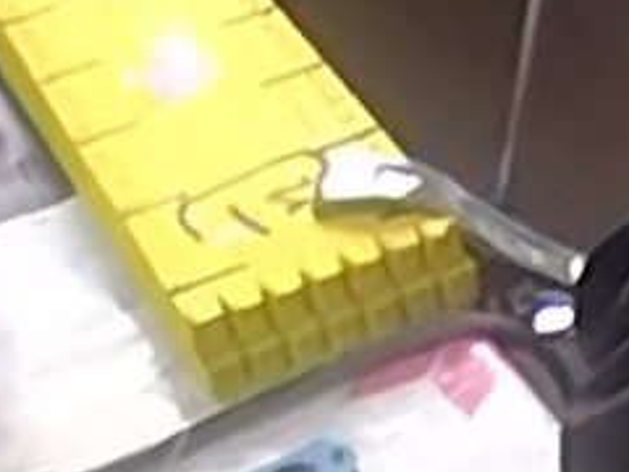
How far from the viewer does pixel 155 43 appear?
58.7 centimetres

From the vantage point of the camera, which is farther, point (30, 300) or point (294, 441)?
point (30, 300)

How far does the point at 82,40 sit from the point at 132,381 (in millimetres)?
137

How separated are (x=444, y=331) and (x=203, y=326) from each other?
0.07 m

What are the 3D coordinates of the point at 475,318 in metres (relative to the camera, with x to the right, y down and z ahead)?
(0.044, 0.023, 0.508)

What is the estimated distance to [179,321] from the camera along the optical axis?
0.49 m

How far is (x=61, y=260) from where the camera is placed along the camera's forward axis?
548mm

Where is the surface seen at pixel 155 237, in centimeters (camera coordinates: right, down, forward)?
(-4.3, 0.0, 51.0)

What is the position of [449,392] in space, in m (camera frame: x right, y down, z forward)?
(0.035, 0.040, 0.480)

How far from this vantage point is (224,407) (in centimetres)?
48.5

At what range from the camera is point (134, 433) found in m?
0.48

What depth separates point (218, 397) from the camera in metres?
0.49

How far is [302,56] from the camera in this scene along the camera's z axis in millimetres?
571

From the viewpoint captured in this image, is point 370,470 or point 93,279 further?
point 93,279

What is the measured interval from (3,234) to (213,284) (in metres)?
0.10

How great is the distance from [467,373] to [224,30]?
0.523ft

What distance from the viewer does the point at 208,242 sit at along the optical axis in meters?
0.51

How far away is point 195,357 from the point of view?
48.7cm

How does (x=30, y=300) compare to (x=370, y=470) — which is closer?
(x=370, y=470)

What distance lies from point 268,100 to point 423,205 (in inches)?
2.74
